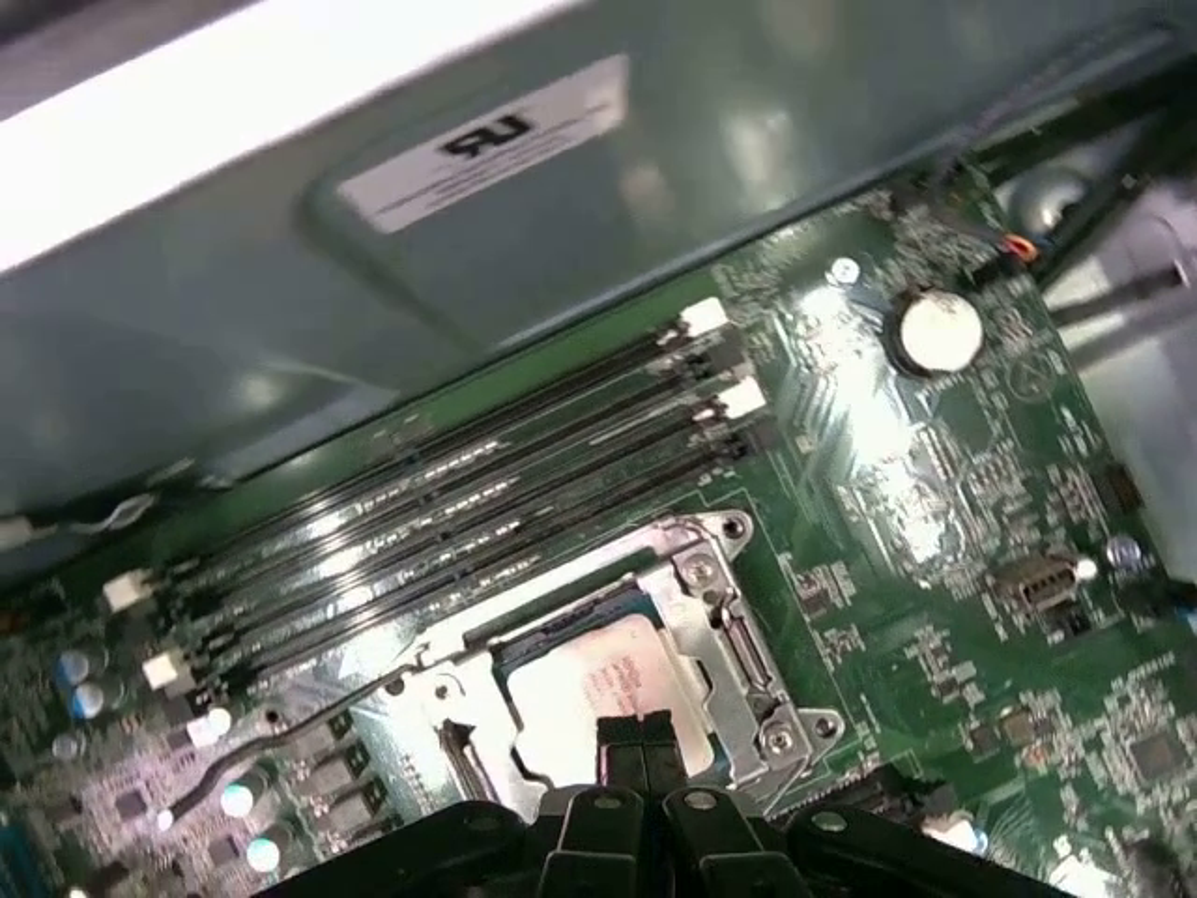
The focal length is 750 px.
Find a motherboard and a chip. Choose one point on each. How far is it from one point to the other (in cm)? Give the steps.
Motherboard: pixel (808, 504), depth: about 18.7 cm
Chip: pixel (1156, 756), depth: about 18.8 cm
Offset in the image plane: about 11.1 cm
Depth offset = 18.8 - 18.7 = 0.1 cm
Distance = sqrt(offset in the image plane^2 + depth offset^2) = sqrt(11.1^2 + 0.1^2) = 11.1 cm
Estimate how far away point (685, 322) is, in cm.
17.0
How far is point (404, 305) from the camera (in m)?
0.11
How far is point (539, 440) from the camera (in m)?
0.18
